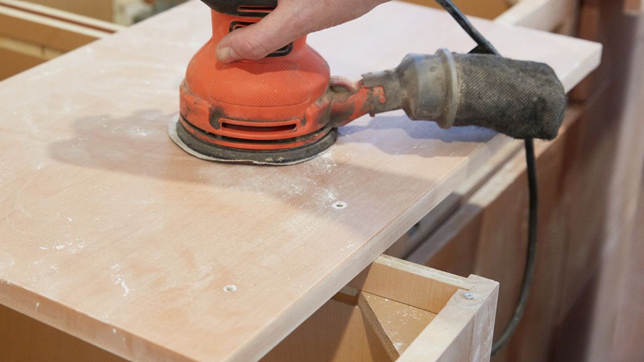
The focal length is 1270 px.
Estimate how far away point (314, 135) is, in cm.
95.6
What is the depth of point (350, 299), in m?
0.901
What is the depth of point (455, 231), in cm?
119.3
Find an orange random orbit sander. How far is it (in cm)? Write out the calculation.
Position in the image: (318, 100)
Endpoints: (187, 70), (561, 107)
Apparent size = sqrt((561 - 187)**2 + (107 - 70)**2) = 376 px
Real size ~ 28.0 cm
Depth = focal length * real size / apparent size = 1270 * 28.0 / 376 = 94.6 cm
